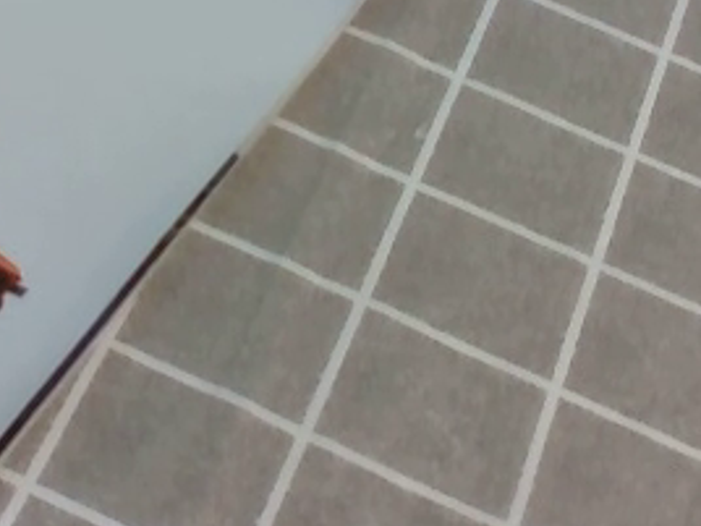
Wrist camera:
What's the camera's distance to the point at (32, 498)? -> 32.3 centimeters
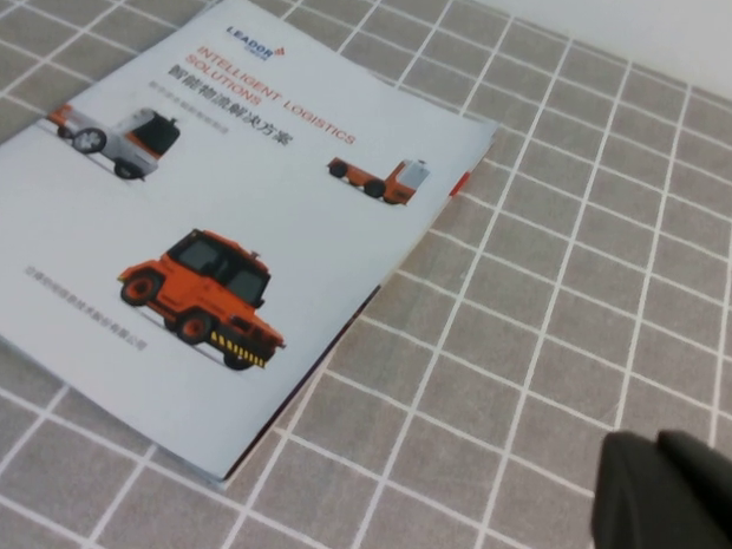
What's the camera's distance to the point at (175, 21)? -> 48.4 centimeters
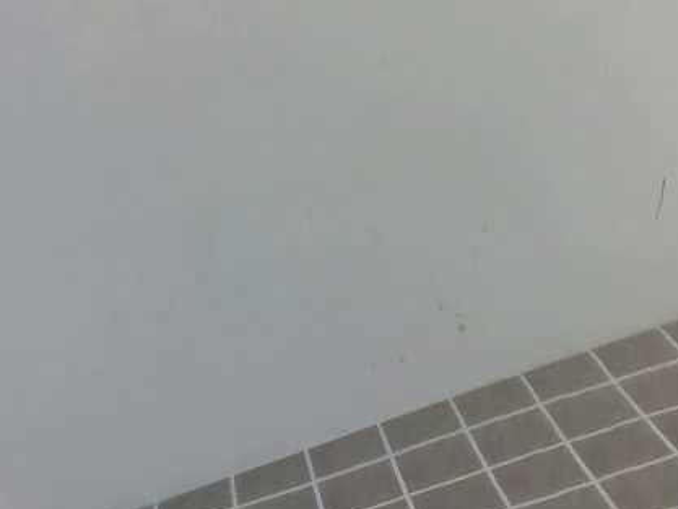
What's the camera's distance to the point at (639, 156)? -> 60.3 centimeters
